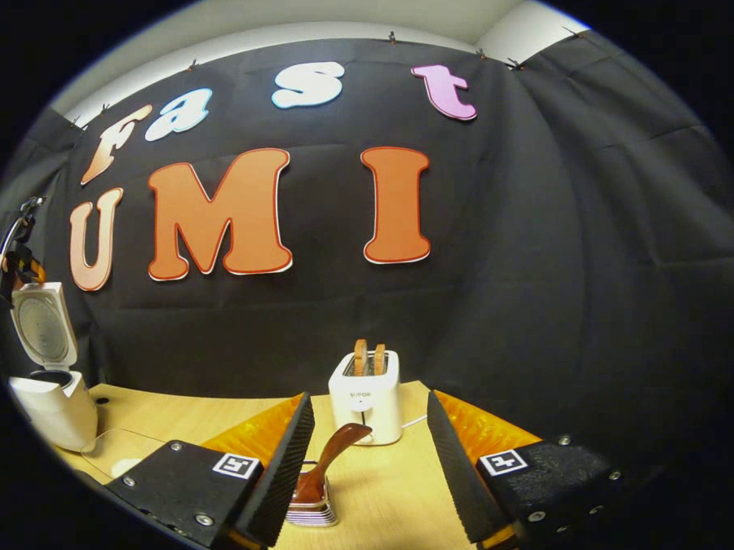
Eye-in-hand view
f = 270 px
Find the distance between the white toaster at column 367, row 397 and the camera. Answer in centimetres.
Approximately 38.7 cm

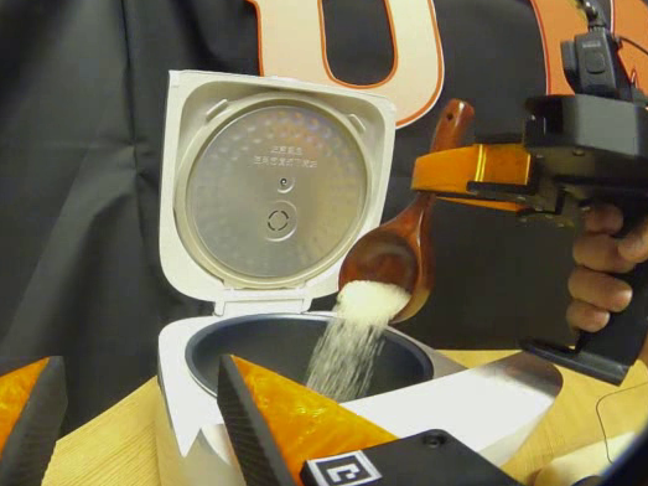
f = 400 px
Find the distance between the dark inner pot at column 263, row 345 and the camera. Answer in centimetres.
Approximately 39.9 cm

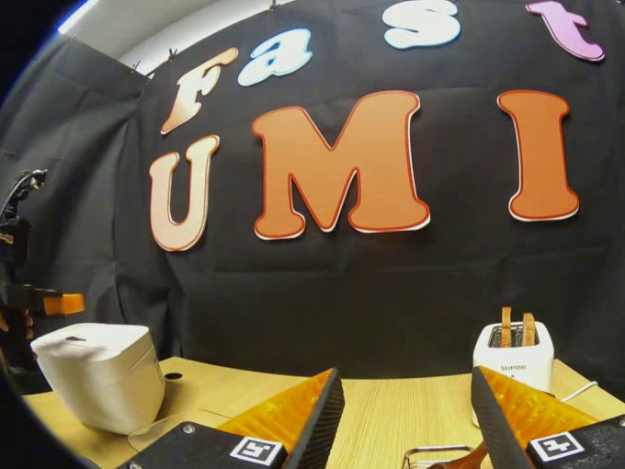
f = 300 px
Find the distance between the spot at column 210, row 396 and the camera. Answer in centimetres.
Approximately 57.9 cm

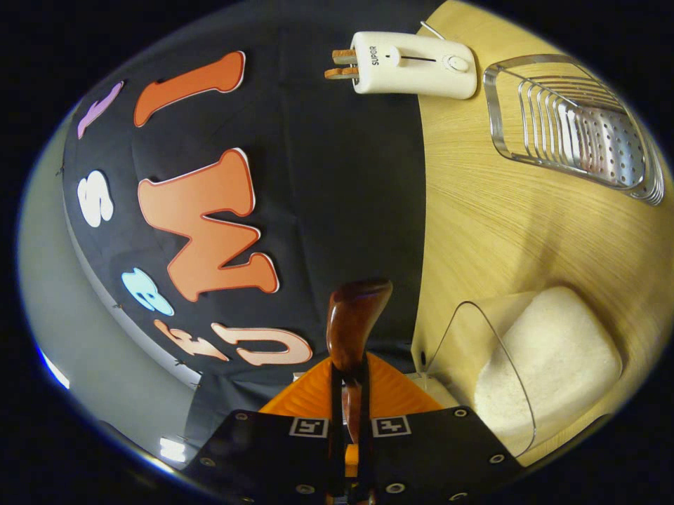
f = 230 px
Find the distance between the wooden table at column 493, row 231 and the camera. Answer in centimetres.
Approximately 28.0 cm

